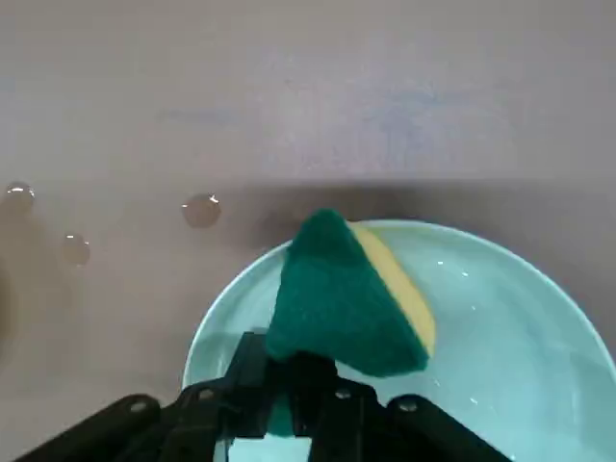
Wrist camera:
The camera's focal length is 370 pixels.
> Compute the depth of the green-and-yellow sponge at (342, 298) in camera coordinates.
approx. 0.131 m
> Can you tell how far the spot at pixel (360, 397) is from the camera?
approx. 0.101 m
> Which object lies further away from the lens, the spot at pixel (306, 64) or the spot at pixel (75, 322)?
the spot at pixel (75, 322)
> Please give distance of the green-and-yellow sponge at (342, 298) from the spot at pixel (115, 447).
approx. 0.078 m
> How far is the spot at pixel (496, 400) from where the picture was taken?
approx. 0.164 m
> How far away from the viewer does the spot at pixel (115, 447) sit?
approx. 0.085 m
